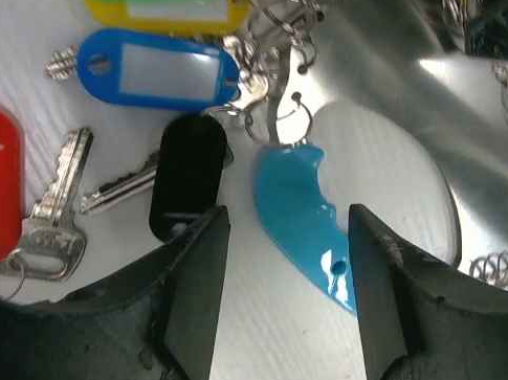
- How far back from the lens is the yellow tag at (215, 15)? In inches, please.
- around 5.2 in
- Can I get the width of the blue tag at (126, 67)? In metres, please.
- around 0.022 m
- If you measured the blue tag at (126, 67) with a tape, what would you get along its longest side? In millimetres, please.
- around 48 mm
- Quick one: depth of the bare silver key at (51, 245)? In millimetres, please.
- around 130 mm
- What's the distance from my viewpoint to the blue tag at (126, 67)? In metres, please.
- around 0.121 m
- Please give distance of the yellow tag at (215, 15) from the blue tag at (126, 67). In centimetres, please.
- around 3.3 cm
